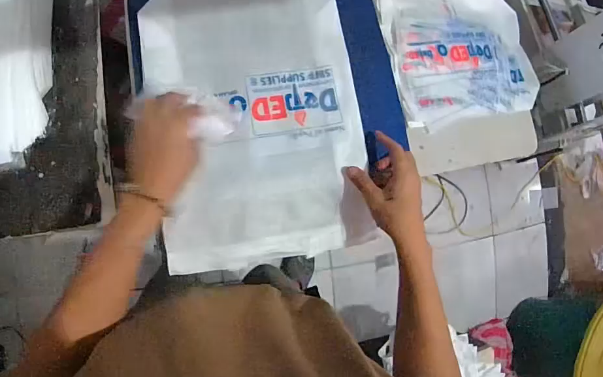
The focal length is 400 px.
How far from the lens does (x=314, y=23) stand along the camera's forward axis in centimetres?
55.4

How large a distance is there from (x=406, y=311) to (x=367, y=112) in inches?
11.19

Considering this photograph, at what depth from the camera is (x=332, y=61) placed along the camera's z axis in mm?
558

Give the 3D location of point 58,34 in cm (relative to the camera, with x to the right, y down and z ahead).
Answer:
(-43.1, -28.3, 59.5)

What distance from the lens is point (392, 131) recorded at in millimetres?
584

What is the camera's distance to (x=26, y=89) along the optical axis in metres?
0.465

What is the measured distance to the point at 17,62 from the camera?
458 mm

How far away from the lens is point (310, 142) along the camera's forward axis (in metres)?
0.550

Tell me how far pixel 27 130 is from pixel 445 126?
72.5 cm

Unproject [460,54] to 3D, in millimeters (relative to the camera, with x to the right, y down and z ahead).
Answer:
(333, -260, 741)

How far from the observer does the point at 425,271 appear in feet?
1.577

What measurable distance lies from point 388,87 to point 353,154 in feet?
0.406

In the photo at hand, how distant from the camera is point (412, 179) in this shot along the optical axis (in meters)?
0.520

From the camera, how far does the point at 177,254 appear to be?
0.491m

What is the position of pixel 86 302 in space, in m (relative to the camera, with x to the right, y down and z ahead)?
(-0.214, 0.121, 0.357)
